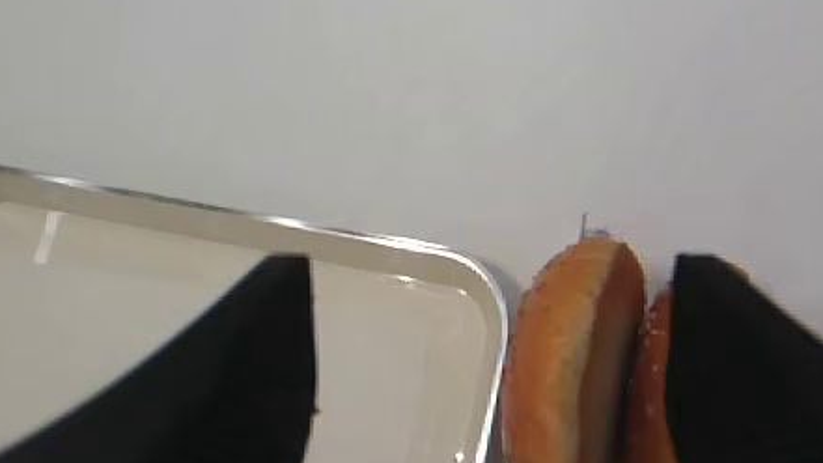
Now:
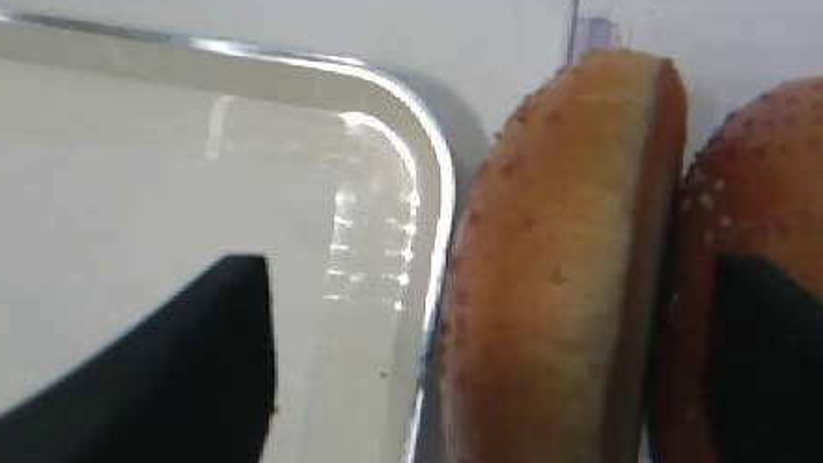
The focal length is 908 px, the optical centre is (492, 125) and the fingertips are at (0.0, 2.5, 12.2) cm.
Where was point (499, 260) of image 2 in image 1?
[532, 328]
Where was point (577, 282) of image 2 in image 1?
[569, 334]
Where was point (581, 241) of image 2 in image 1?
[572, 317]
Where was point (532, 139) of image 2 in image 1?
[552, 273]
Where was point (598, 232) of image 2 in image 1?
[580, 313]
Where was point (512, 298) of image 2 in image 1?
[538, 343]
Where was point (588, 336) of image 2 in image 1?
[572, 358]
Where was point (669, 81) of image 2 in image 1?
[624, 254]
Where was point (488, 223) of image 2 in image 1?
[527, 313]
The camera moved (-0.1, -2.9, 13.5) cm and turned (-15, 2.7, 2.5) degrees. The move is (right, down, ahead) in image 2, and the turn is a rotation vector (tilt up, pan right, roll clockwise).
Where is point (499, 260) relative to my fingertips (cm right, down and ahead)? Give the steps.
Same point in image 1: (532, 328)
Lens distortion: small
Corrected for the turn = (532, 328) rotated by (15, -2.7, -2.5) degrees = (492, 86)
Parallax in y = 86 - 260 = -174 px
Pixels from centre = 86 - 125 = -39 px
Depth = (focal length · move down - pixels from centre · move ahead) / parallax = (908 · (-2.9) - (-39) · 13.5) / (-174) = (-2633.2 - (-526.5)) / (-174) = -2106.7 / (-174) = 12.1 cm
Right of the camera = (x - centre x) · depth / focal length = (499 - 492) · 12.1 / 908 = 0.1 cm
Down from the camera = (y - centre y) · depth / focal length = (260 - 125) · 12.1 / 908 = 1.8 cm
From the fingertips = (right, down, depth) - fingertips = (0.1, 1.8, 12.1) - (0.0, 2.5, 12.2) = (0.1, -0.7, -0.1) cm
Would closing now pinch that exact spot? yes
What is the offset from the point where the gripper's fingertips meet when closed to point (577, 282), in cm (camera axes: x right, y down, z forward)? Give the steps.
Same point in image 1: (569, 334)
Lens distortion: small
Corrected for the turn = (569, 334) rotated by (15, -2.7, -2.5) degrees = (528, 90)
Parallax in y = 90 - 282 = -192 px
Pixels from centre = 90 - 125 = -35 px
Depth = (focal length · move down - pixels from centre · move ahead) / parallax = (908 · (-2.9) - (-35) · 13.5) / (-192) = (-2633.2 - (-472.5)) / (-192) = -2160.7 / (-192) = 11.3 cm
Right of the camera = (x - centre x) · depth / focal length = (577 - 492) · 11.3 / 908 = 1.1 cm
Down from the camera = (y - centre y) · depth / focal length = (282 - 125) · 11.3 / 908 = 2.0 cm
From the fingertips = (right, down, depth) - fingertips = (1.1, 2.0, 11.3) - (0.0, 2.5, 12.2) = (1.1, -0.5, -0.9) cm
Would closing now pinch that exact spot? yes
